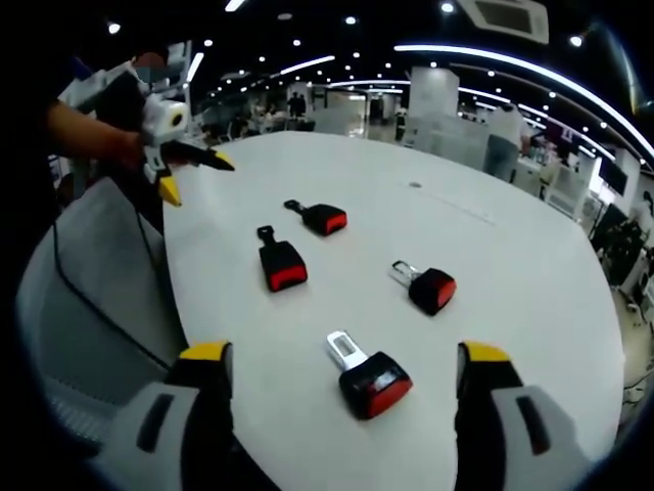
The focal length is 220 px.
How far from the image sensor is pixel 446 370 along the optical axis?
0.168m

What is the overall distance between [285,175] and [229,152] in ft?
2.233

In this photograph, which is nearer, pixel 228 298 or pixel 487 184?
pixel 228 298

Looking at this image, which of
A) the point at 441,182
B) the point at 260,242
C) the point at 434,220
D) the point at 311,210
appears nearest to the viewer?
the point at 260,242

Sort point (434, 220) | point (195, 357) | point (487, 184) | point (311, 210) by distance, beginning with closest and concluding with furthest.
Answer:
point (195, 357)
point (311, 210)
point (434, 220)
point (487, 184)

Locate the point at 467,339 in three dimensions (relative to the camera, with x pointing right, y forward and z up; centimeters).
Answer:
(14.8, 19.4, -9.7)

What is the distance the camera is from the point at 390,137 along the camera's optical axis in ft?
15.836

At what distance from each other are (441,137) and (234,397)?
4.845ft

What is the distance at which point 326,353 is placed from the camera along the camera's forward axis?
19.1 centimetres

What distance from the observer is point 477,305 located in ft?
0.755

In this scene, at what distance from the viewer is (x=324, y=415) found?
0.141m

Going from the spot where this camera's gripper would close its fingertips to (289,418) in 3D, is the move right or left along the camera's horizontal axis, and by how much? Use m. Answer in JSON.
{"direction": "left", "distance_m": 0.041}

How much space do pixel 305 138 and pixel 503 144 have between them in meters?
2.101

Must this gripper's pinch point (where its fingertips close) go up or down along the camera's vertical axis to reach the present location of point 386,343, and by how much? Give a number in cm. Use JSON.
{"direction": "down", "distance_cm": 3.0}

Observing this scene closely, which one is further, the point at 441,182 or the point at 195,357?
the point at 441,182

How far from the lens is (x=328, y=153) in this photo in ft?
2.760

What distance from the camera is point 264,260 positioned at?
0.257 meters

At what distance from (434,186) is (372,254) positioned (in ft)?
1.323

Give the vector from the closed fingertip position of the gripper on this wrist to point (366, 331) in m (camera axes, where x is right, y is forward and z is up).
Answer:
(0.029, 0.085, -0.021)

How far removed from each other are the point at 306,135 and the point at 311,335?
4.849 feet

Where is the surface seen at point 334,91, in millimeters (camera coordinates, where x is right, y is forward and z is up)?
(2, 4848, 4462)

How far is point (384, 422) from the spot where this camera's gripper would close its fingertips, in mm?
89

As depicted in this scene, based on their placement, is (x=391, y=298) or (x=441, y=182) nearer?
(x=391, y=298)

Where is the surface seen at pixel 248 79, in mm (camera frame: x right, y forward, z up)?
(-2436, 4329, 4889)

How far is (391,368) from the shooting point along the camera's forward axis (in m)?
0.150

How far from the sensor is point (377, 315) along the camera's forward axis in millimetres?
227

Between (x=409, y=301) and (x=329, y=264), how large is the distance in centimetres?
11.6
